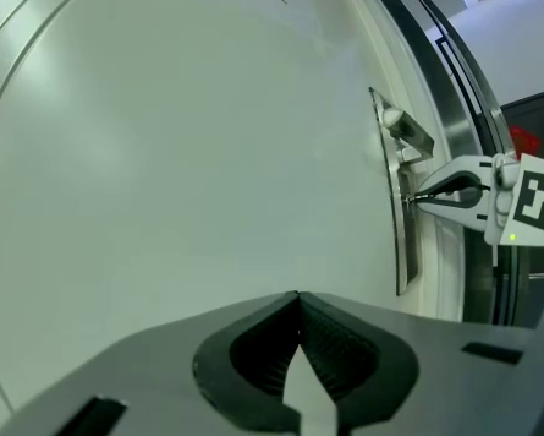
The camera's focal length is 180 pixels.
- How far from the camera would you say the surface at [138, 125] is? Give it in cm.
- About 10.7 cm.
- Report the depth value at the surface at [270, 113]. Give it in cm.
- About 15.4 cm.
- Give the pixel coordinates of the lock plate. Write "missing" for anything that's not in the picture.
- [400, 238]
